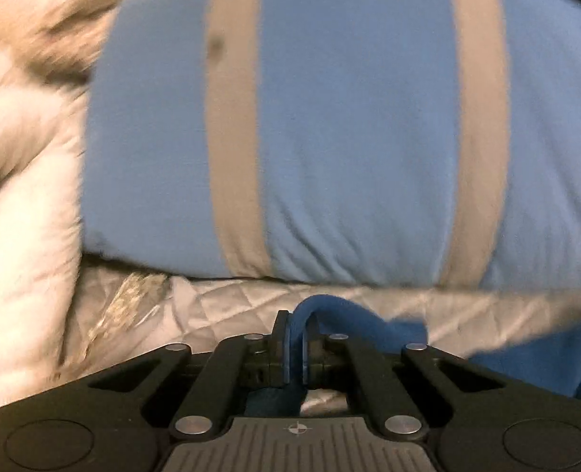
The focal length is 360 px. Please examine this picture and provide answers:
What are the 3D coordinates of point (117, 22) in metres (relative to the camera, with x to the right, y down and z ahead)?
(-0.194, -0.238, 0.308)

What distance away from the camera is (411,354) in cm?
9.2

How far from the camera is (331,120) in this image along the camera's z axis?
0.891ft

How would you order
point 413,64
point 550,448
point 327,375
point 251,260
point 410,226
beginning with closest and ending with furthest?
point 550,448 < point 327,375 < point 413,64 < point 410,226 < point 251,260

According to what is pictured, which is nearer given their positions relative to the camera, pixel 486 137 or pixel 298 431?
pixel 298 431

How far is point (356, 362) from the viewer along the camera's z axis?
8.7 centimetres

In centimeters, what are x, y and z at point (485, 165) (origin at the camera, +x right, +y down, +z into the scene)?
(15.9, -5.8, 25.5)

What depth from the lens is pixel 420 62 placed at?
9.75 inches

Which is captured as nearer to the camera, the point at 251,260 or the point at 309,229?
the point at 309,229

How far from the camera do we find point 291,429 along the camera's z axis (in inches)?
2.40

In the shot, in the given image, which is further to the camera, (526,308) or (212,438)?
(526,308)

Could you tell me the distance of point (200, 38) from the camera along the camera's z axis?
0.908 ft

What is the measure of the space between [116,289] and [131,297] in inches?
1.46

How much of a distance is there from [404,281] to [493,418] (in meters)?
0.279

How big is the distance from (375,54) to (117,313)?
331 mm

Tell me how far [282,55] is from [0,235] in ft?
0.959

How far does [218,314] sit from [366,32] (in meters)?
0.288

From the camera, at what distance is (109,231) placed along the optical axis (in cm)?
33.2

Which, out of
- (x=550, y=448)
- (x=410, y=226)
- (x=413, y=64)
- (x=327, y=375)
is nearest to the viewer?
(x=550, y=448)

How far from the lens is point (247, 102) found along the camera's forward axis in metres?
0.280

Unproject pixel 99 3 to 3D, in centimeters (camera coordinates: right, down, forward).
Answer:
(-24.6, -29.8, 33.1)

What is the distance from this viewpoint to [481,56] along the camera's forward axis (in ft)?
0.775

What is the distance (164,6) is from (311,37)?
0.160 m
